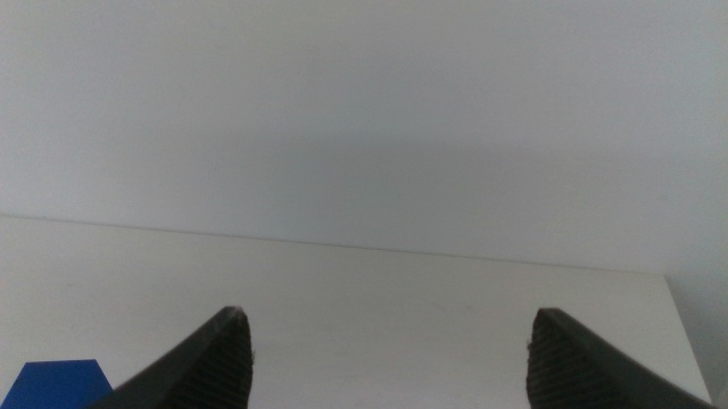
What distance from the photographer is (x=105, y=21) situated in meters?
0.576

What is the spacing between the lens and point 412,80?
550 millimetres

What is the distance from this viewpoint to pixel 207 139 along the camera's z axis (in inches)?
25.23

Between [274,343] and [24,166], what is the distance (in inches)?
18.13

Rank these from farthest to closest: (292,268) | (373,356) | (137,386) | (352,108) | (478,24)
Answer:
(292,268)
(352,108)
(373,356)
(478,24)
(137,386)

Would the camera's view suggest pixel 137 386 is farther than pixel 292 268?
No

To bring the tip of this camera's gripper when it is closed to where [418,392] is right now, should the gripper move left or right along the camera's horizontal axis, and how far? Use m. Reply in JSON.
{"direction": "right", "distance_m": 0.053}

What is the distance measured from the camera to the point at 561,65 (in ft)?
1.688

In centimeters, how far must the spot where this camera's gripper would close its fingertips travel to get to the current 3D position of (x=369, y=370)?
43.3

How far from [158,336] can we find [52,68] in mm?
348

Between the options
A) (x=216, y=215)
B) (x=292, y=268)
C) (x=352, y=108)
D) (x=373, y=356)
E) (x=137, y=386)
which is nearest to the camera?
(x=137, y=386)

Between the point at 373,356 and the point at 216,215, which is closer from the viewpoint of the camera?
the point at 373,356

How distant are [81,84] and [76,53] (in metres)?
0.039

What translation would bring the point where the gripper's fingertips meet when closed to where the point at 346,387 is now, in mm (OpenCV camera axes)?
(-17, 149, 395)

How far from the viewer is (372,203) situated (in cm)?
64.6

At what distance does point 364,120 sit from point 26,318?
1.511ft

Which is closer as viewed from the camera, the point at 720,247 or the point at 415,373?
the point at 415,373

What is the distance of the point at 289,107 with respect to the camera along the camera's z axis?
1.952 feet

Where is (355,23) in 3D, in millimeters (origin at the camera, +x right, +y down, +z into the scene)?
(-1, -189, 528)

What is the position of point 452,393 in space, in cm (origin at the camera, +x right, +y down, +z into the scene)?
(9.4, 18.2, 50.4)

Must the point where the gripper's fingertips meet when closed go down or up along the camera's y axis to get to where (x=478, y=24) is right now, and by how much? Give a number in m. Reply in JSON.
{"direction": "up", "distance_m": 0.212}

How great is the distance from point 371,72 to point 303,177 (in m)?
0.165

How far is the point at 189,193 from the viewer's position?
2.282ft

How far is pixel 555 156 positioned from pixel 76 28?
557mm

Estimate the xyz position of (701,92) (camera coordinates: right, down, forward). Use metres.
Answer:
(0.334, -0.111, 0.499)

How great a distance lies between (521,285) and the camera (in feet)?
2.033

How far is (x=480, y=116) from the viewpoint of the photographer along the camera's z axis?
55.8 cm
